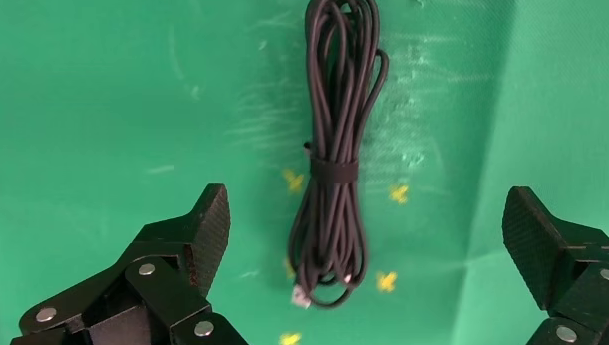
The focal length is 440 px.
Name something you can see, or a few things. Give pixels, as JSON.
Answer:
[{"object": "data cable", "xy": [337, 157]}]

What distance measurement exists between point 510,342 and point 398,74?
190mm

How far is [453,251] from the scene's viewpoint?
25.8 cm

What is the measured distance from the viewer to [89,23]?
9.73 inches

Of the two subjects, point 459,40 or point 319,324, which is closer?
point 459,40

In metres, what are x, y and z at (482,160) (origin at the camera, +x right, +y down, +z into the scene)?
(0.101, -0.007, 0.239)

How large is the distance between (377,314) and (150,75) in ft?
0.655

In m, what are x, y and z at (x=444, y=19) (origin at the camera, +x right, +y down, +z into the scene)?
(0.073, -0.079, 0.220)

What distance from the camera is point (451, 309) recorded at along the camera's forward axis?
270 mm

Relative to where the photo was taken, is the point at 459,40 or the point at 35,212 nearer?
the point at 459,40

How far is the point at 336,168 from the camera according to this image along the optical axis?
0.772 feet

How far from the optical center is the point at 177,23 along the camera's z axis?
0.240 meters

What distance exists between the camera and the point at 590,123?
22.5 cm

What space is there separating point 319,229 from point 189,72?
11.4cm

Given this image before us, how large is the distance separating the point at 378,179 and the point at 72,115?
18.2 centimetres

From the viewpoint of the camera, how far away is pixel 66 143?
271mm

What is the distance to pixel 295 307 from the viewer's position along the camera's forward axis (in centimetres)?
28.5
